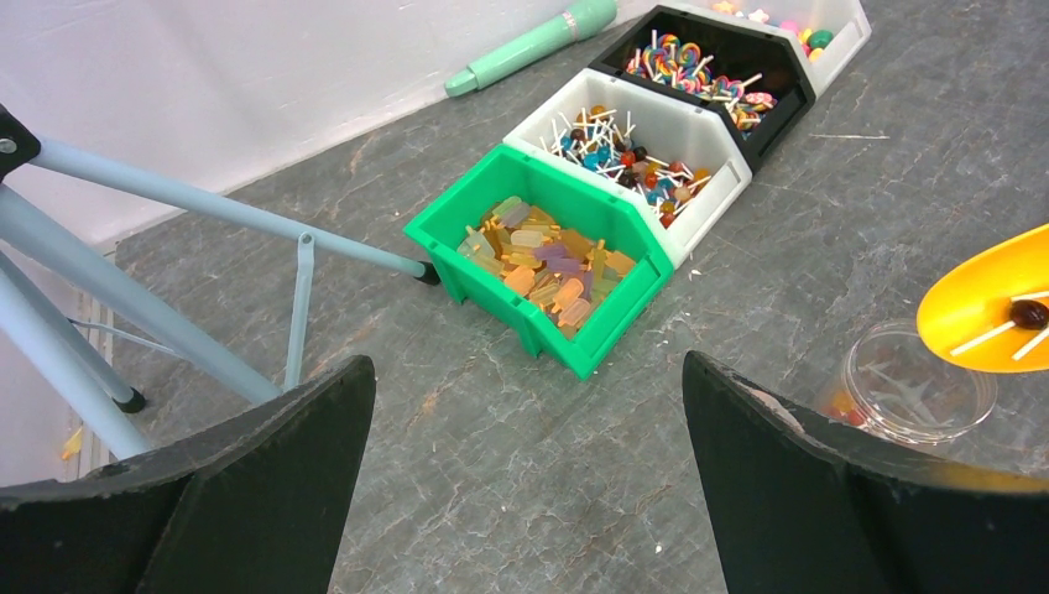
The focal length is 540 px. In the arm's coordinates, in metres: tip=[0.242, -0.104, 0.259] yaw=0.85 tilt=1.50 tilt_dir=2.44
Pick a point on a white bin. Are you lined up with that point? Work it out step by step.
White bin: pixel (683, 135)
Going straight down, the gripper lands at: (597, 543)
Gap right in the image ≈ 0.104 m
Gap up in the image ≈ 0.319 m
Image right, in the arm's axes = (cos(yaw), sin(yaw)) = (cos(0.85), sin(0.85)) = (0.660, 0.751)
Image up, in the arm's axes = (-sin(yaw), cos(yaw)) = (-0.751, 0.660)
Move = gap right × image right + gap up × image up = 0.104 × (0.660, 0.751) + 0.319 × (-0.751, 0.660) = (-0.171, 0.289) m
New position = tip + move = (0.242, -0.104) + (-0.171, 0.289) = (0.071, 0.185) m
Length of the move = √((-0.171)² + 0.289²) = 0.336 m
Lined up (within 0.02 m)? 0.336 ≥ 0.02, so no
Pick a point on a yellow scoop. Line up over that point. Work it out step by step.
Yellow scoop: pixel (963, 309)
Going straight down, the gripper lands at: (597, 543)
Gap right in the image ≈ 0.191 m
Gap up in the image ≈ 0.071 m
Image right, in the arm's axes = (cos(yaw), sin(yaw)) = (cos(0.85), sin(0.85)) = (0.660, 0.751)
Image up, in the arm's axes = (-sin(yaw), cos(yaw)) = (-0.751, 0.660)
Move = gap right × image right + gap up × image up = 0.191 × (0.660, 0.751) + 0.071 × (-0.751, 0.660) = (0.073, 0.190) m
New position = tip + move = (0.242, -0.104) + (0.073, 0.190) = (0.315, 0.086) m
Length of the move = √(0.073² + 0.190²) = 0.204 m
Already lined up (within 0.02 m)? 0.204 ≥ 0.02, so no
